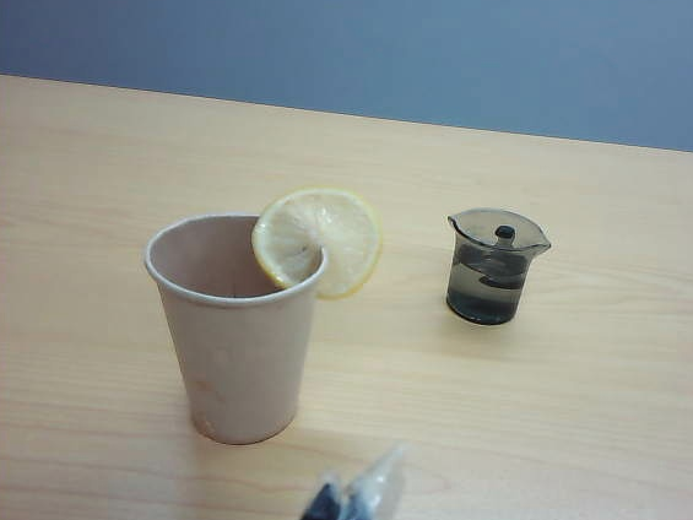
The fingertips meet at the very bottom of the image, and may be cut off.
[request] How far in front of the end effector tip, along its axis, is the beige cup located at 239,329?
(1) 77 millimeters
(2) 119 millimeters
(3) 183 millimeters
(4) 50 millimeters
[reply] 2
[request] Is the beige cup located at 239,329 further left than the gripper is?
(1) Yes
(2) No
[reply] 1
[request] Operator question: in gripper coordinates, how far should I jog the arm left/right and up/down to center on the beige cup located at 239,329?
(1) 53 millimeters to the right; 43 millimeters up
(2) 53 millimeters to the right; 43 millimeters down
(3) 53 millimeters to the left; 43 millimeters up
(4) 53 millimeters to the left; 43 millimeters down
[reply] 4
